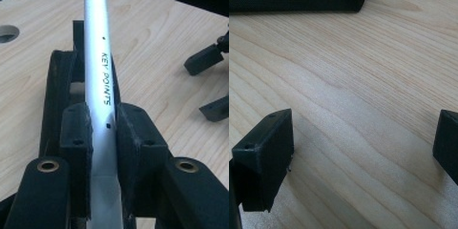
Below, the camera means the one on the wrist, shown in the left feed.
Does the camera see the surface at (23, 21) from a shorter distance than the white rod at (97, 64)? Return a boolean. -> False
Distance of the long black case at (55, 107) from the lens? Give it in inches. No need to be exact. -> 8
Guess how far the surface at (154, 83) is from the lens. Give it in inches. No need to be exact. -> 13
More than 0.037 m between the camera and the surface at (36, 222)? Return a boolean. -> True
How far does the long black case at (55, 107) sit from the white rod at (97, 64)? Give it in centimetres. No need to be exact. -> 10
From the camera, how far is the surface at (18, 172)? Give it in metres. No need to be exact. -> 0.23
